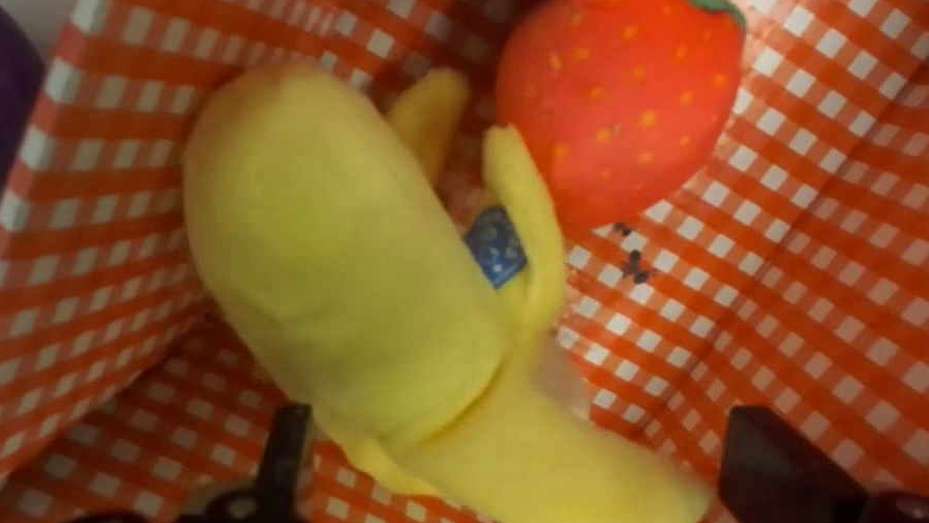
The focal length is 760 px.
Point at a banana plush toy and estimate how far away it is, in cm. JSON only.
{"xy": [343, 257], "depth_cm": 13.8}
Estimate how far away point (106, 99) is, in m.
0.114
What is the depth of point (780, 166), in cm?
19.8
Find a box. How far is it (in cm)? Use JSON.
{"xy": [43, 301], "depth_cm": 13.1}
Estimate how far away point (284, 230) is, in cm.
13.7
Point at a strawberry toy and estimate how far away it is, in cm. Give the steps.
Location: (622, 92)
Opposite edges: (502, 60), (713, 149)
Size in the image = sqrt((713 - 502)**2 + (149 - 60)**2) = 229 px
True size ~ 4.5 cm
Depth = focal length * true size / size in the image = 760 * 4.5 / 229 = 14.9 cm
